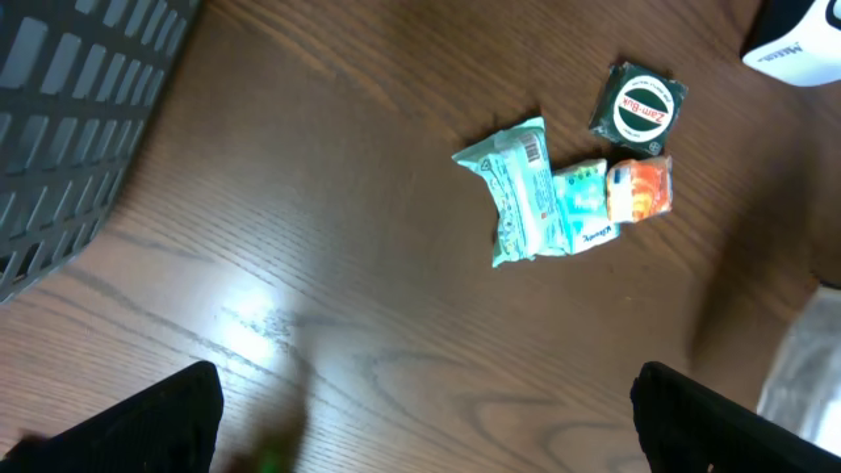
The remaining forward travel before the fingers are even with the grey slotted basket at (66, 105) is 136 mm.
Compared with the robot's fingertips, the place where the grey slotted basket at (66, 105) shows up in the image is higher.
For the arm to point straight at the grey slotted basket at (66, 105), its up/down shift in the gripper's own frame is 40 mm up.
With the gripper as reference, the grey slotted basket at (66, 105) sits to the left.
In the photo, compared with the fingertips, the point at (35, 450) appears lower.
